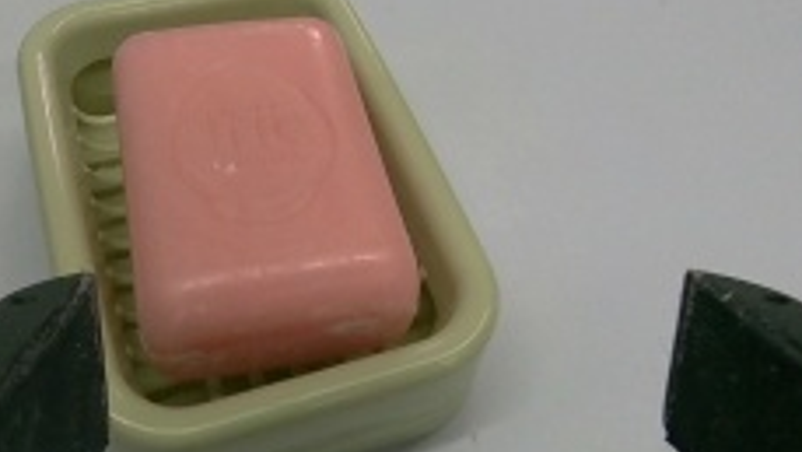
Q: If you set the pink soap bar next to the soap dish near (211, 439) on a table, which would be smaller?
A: The pink soap bar.
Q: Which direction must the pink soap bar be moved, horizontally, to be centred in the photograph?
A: Right.
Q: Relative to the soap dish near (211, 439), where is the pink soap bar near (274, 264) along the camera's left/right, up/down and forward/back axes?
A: Right by 0.4 inches, then up by 1.2 inches, then forward by 0.3 inches.
